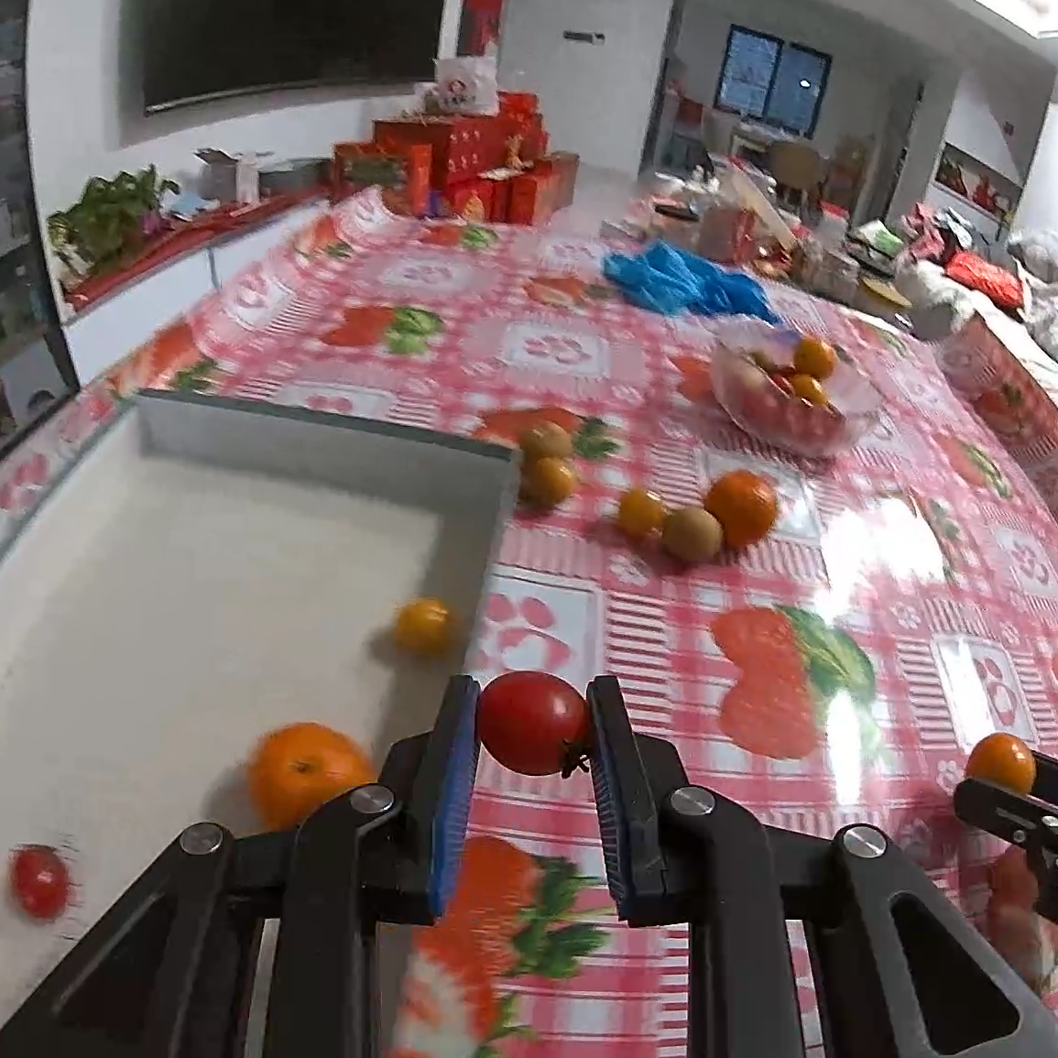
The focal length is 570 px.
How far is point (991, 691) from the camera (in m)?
0.227
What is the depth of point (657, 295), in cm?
47.3
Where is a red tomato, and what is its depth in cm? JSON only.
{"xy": [530, 716], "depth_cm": 11.4}
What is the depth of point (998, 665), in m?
0.239
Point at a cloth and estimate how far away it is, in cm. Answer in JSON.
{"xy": [663, 278], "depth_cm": 47.2}
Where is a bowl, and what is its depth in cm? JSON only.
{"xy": [815, 431], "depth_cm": 31.2}
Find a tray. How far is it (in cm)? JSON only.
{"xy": [205, 584], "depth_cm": 21.1}
